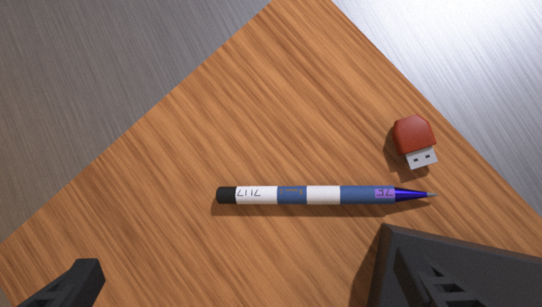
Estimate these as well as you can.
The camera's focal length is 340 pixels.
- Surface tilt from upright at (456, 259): 90°
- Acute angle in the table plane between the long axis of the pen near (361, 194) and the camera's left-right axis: 1°
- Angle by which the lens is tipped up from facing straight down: 11°
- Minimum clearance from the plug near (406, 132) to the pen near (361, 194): 0.010 meters
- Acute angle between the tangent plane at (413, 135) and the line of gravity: 90°
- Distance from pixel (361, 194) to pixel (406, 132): 0.040 meters
